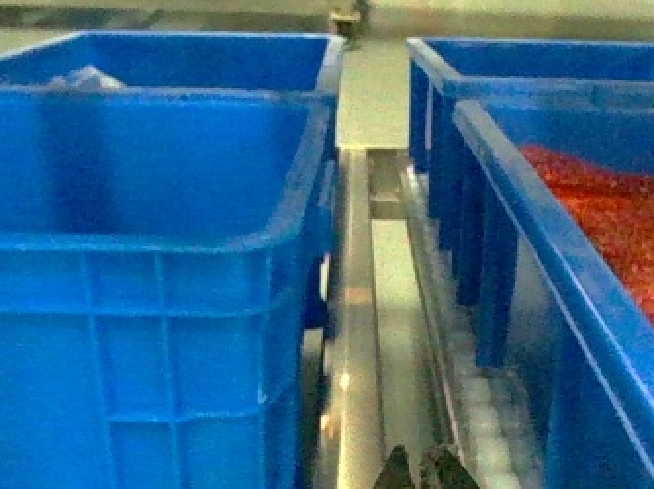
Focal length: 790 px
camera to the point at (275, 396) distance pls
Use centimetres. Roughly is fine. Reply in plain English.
Relative to the camera, the point at (275, 396) sits at a depth of 34 cm.
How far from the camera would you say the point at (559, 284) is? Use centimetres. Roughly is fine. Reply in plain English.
The z-distance from the camera to the point at (559, 284) is 29 cm.
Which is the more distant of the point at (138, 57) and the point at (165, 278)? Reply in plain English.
Of the point at (138, 57) and the point at (165, 278), the one farther from the camera is the point at (138, 57).
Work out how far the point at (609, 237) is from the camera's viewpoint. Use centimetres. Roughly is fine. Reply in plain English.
The point at (609, 237) sits 52 cm from the camera.
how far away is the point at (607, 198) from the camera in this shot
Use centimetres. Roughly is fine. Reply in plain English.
Along the camera's viewing axis, the point at (607, 198) is 56 cm out.
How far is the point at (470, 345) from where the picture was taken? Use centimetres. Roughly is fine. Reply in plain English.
Measured from the camera, the point at (470, 345) is 60 cm away.
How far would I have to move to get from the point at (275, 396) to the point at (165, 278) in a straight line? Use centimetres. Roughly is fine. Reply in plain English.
A string stretched from the point at (275, 396) to the point at (165, 278) would measure 8 cm.
